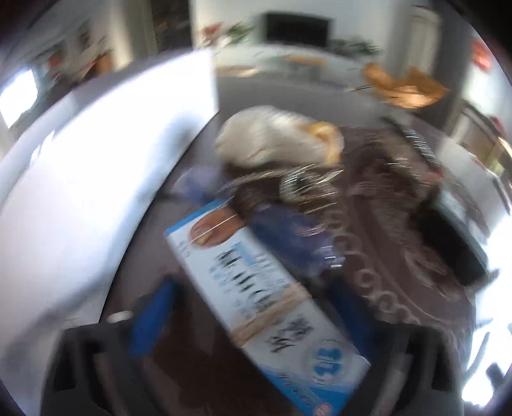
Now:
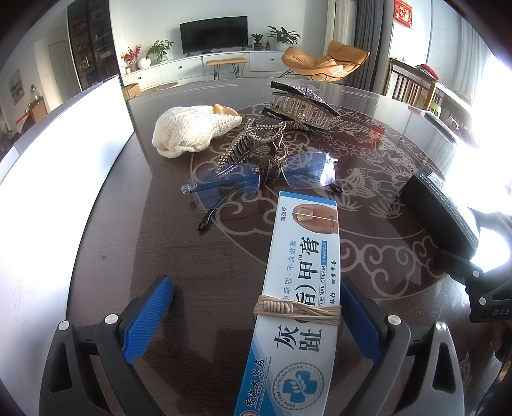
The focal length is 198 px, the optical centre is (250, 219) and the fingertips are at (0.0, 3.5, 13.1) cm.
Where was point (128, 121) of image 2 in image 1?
[212, 100]
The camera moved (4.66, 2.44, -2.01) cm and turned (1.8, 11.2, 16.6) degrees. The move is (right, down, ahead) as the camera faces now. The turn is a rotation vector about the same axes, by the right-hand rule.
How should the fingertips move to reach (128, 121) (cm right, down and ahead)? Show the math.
In image 1: (212, 100)
Lens distortion: too large to triangulate
Depth by eye ~ 20.4 cm
Right of the camera ~ -16.5 cm
Down from the camera ~ -13.3 cm
Offset = (right, down, depth) - fingertips = (-16.5, -13.3, 20.4) - (0.0, 3.5, 13.1) = (-16.5, -16.8, 7.3) cm
If I closed now, would that point be between the fingertips? no
